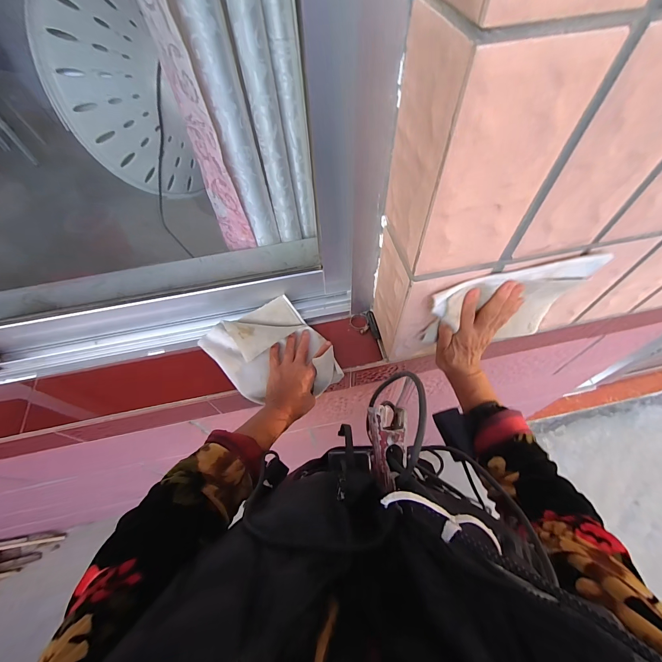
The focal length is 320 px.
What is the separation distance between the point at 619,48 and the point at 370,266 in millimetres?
325

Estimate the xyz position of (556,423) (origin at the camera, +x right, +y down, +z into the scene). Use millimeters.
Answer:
(945, 386, 1336)

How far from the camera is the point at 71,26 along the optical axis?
0.544 m

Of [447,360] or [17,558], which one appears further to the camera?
[17,558]

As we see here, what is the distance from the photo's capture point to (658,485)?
3.969 ft

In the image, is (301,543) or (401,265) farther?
(401,265)

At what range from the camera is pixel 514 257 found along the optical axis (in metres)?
0.360

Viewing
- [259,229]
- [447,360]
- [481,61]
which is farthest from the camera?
[259,229]

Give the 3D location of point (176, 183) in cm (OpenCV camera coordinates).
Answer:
(-37.9, -36.1, 78.4)

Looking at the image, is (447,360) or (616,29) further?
(447,360)

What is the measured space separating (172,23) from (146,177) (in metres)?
0.427

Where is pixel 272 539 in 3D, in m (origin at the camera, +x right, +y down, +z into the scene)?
(-0.044, 0.156, 0.239)

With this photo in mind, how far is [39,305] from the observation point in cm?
63.3

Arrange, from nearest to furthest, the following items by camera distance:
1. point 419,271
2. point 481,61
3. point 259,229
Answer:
point 481,61, point 419,271, point 259,229

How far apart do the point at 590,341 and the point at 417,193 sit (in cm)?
59.6

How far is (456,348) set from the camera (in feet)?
1.457

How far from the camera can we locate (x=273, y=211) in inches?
24.74

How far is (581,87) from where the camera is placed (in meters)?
0.212

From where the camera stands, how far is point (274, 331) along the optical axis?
0.535m

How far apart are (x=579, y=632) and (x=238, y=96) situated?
61.1cm

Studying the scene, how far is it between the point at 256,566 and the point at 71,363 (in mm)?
546

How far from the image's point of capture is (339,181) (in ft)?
1.275

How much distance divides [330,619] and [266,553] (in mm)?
61
